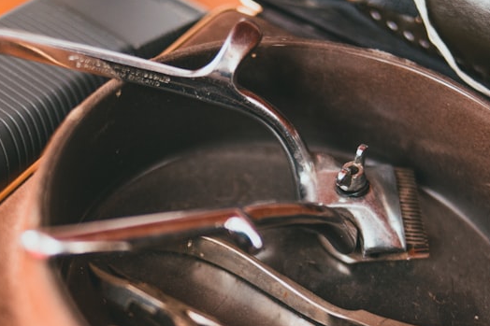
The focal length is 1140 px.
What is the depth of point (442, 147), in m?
0.372
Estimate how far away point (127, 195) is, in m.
0.376
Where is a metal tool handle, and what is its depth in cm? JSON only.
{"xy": [171, 78], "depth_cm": 34.7}
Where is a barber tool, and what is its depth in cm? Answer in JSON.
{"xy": [314, 177], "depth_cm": 36.0}
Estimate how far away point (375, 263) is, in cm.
36.3
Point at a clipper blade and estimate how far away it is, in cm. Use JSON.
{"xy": [411, 215], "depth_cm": 36.7}
